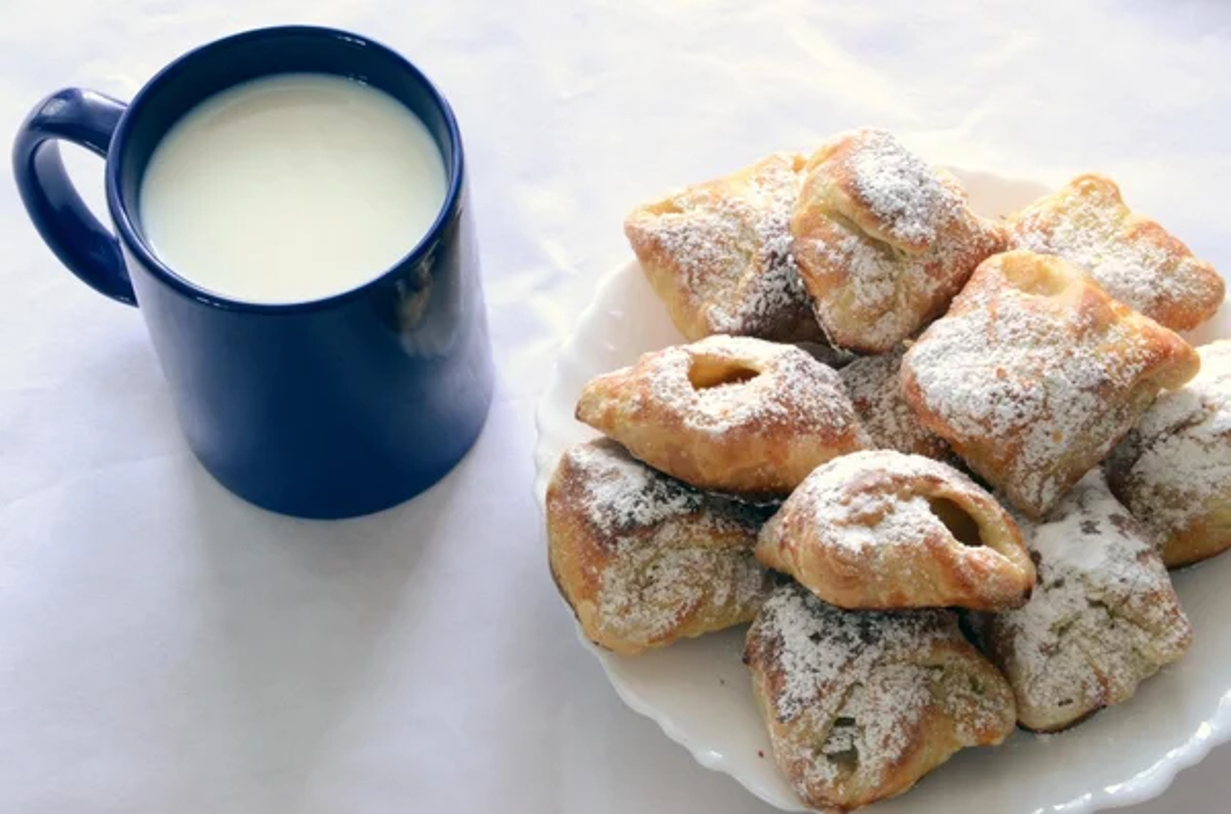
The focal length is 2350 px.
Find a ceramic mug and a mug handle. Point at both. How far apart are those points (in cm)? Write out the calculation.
Ceramic mug: at (296, 359), depth ≈ 53.6 cm
Mug handle: at (60, 191), depth ≈ 57.7 cm
Gap across the image ≈ 7.6 cm
Depth gap = 57.7 - 53.6 = 4.1 cm
Total distance = √(gap across the image² + depth gap²) = √(7.6² + 4.1²) = 8.6 cm
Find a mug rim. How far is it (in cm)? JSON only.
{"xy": [306, 304], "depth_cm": 52.0}
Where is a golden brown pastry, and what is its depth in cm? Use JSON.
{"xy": [1039, 376], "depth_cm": 52.6}
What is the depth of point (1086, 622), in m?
0.522
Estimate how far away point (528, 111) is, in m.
0.685
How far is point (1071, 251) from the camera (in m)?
0.562
